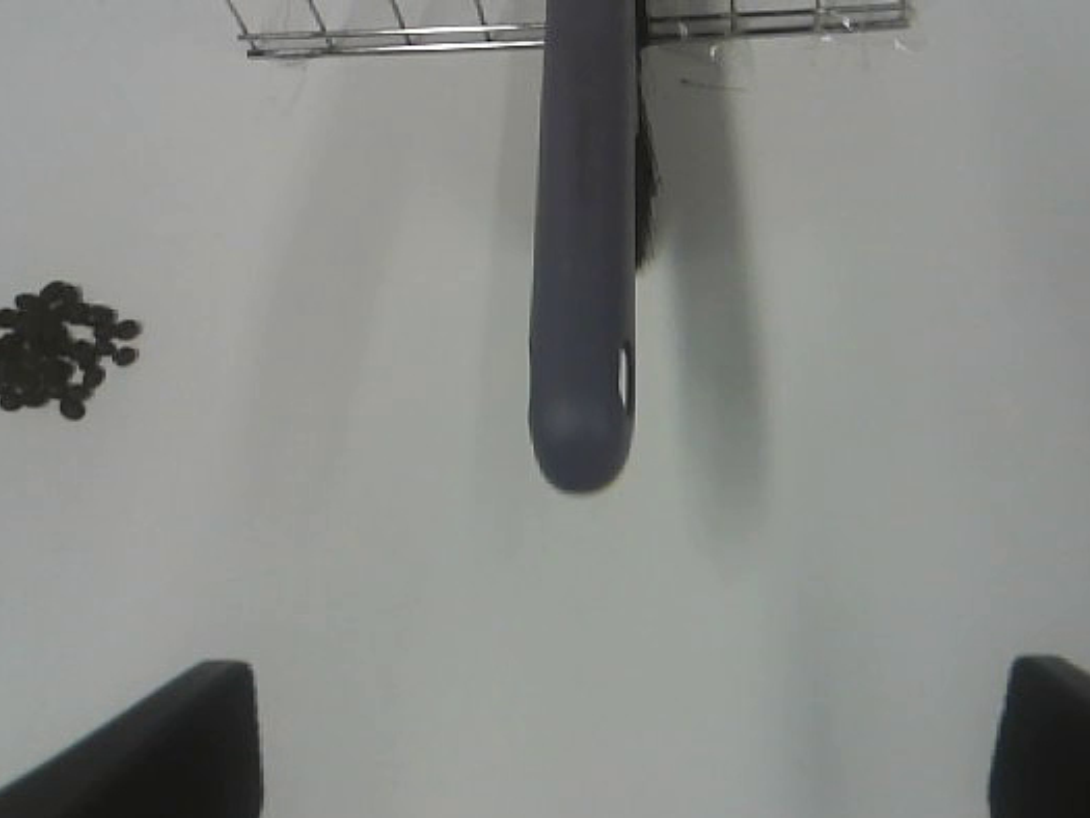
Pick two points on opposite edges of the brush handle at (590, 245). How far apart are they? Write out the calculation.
Real size ≈ 2.6 cm
Edge pixels: (535, 245), (631, 246)
Apparent size = sqrt((631 - 535)^2 + (246 - 245)^2) = 96 px
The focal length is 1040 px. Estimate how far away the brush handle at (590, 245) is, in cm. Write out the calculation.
Distance from the camera = focal length * real size / apparent size = 1040 * 2.6 / 96 = 28.2 cm
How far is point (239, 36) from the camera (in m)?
0.481
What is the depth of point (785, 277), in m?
0.422
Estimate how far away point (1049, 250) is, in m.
0.413
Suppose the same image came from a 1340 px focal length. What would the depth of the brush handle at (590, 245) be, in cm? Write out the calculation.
Distance from the camera = focal length * real size / apparent size = 1340 * 2.6 / 96 = 36.3 cm
